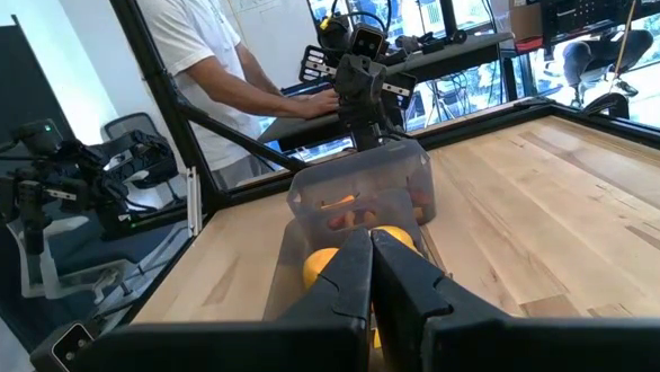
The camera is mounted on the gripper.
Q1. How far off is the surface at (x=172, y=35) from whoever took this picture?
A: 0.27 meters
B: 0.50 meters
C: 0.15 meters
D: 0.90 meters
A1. D

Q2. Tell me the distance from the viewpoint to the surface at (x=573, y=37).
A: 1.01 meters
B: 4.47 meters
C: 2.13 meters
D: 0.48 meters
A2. C

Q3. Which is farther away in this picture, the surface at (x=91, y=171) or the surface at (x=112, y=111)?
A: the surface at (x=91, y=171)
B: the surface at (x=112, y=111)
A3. B

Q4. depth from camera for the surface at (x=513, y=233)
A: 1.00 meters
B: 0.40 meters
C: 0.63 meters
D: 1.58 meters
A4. B

